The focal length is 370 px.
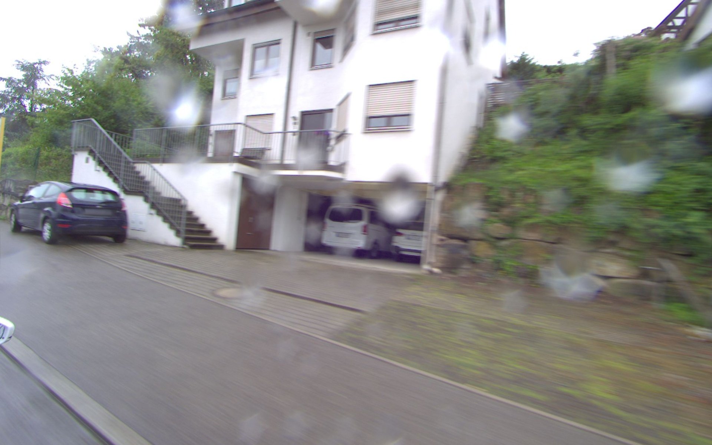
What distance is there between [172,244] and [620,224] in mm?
10918

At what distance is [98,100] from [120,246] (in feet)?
30.4

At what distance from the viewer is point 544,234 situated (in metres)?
8.56

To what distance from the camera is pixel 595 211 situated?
8.19 m

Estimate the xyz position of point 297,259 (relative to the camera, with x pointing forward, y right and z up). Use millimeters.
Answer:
(10585, -1724, -755)

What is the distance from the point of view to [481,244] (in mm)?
8973

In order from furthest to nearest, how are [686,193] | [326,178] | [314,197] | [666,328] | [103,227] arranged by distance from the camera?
1. [314,197]
2. [326,178]
3. [103,227]
4. [686,193]
5. [666,328]

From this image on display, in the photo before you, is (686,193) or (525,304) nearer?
(525,304)

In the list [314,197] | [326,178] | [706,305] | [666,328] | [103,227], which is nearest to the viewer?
[666,328]

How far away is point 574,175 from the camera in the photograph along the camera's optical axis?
875 centimetres

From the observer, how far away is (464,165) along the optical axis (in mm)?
11318

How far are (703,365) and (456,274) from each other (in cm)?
498

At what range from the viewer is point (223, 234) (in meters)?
10.7

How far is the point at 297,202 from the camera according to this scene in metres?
13.7

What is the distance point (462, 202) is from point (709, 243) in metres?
4.82

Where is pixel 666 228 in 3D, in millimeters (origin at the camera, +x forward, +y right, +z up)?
(7457, 6296, 71)

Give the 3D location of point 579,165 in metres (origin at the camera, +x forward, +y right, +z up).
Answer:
(9.41, 5.71, 1.65)

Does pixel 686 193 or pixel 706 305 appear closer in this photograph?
pixel 706 305

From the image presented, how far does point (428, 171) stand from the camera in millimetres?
9579

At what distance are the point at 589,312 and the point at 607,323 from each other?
27.8 inches

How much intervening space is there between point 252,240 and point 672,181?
11.3 metres

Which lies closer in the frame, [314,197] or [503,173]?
[503,173]

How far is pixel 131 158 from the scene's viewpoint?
12752 millimetres
